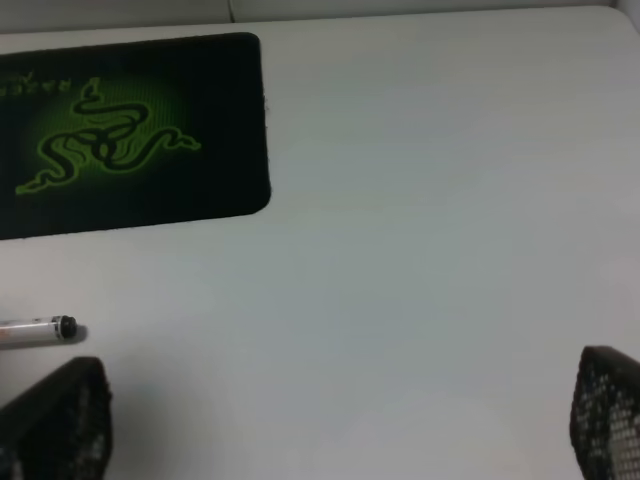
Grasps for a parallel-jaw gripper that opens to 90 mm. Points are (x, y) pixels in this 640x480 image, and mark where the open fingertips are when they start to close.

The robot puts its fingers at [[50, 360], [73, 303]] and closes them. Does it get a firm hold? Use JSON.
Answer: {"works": true}

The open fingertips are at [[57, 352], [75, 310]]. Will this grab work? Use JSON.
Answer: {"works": true}

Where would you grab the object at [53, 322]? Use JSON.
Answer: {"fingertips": [[51, 364], [66, 299]]}

